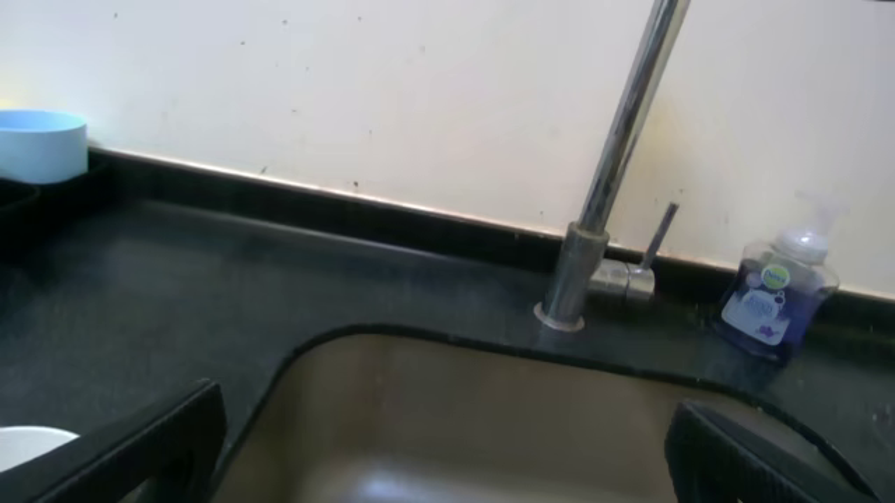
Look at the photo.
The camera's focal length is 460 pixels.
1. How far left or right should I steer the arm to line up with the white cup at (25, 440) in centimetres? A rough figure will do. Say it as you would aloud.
twenty-two centimetres to the left
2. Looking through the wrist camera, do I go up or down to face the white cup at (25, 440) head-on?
down
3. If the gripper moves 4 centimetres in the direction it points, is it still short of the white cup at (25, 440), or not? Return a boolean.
true
